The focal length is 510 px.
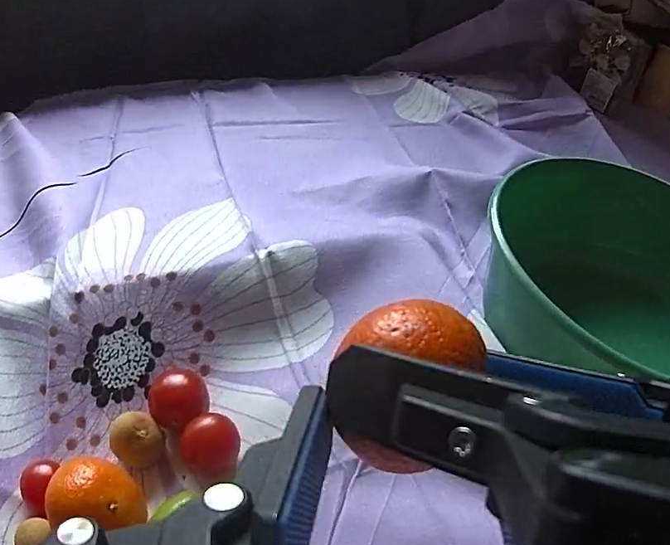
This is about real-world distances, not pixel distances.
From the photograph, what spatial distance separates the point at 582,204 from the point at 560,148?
0.590 feet

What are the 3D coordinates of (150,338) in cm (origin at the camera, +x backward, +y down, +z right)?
(-25.7, 3.4, -9.9)

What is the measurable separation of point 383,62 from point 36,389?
0.535 m

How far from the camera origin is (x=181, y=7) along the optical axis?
1.646ft

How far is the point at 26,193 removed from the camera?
344 mm

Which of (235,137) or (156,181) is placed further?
(235,137)

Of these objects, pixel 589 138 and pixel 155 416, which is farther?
pixel 589 138

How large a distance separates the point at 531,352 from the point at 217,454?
150 mm

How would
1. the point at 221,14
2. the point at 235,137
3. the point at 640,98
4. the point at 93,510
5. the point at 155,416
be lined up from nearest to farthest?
1. the point at 93,510
2. the point at 155,416
3. the point at 235,137
4. the point at 221,14
5. the point at 640,98

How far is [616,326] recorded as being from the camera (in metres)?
0.296

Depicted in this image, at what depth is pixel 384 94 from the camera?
522 mm

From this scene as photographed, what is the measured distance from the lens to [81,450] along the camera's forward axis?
0.719 ft

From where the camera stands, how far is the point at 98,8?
474 mm

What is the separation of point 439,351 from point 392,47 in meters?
0.574

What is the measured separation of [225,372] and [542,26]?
593 millimetres

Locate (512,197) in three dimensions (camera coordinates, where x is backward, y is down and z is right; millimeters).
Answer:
(-280, -44, 102)

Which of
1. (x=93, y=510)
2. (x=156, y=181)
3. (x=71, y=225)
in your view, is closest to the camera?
(x=93, y=510)

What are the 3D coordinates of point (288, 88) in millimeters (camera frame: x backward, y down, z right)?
(-518, -195, -54)

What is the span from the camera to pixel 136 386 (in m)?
0.243

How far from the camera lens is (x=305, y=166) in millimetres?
406

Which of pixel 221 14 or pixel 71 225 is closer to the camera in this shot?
pixel 71 225

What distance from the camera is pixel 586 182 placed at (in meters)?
0.311

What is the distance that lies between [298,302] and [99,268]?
120 millimetres
